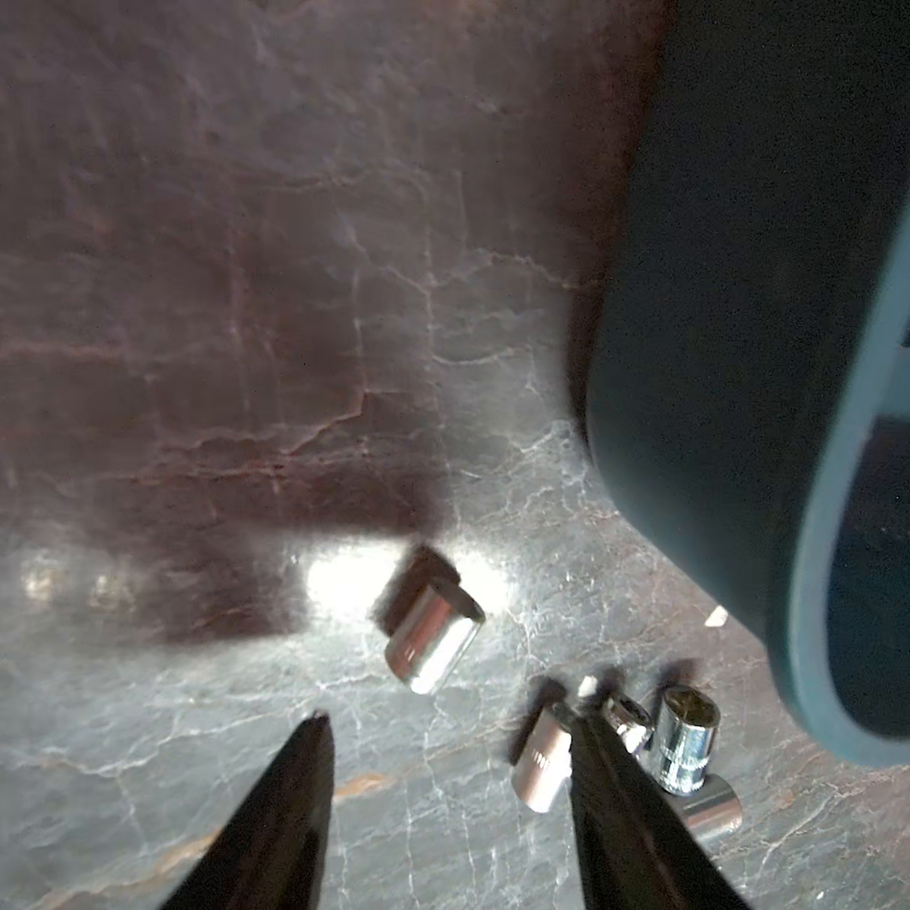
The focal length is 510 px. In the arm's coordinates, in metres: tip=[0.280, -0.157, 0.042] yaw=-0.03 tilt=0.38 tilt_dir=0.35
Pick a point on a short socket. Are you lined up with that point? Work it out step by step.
Short socket: pixel (439, 627)
Spot straight below the gripper: (422, 674)
Offset right in the picture ~ 0.004 m
Offset up in the picture ~ 0.010 m
Picture right, in the arm's axes = (cos(yaw), sin(yaw)) = (cos(-0.03), sin(-0.03)) = (1.000, -0.030)
Picture up, in the arm's axes = (-sin(yaw), cos(yaw)) = (0.030, 1.000)
Move = offset right * picture right + offset up * picture up = 0.004 * (1.000, -0.030) + 0.010 * (0.030, 1.000) = (0.004, 0.010) m
Target = tip + move = (0.280, -0.157) + (0.004, 0.010) = (0.284, -0.147) m
Distance to move = sqrt(0.004**2 + 0.010**2) = 0.011 m
Lined up (within 0.02 m)? 0.011 < 0.02, so yes
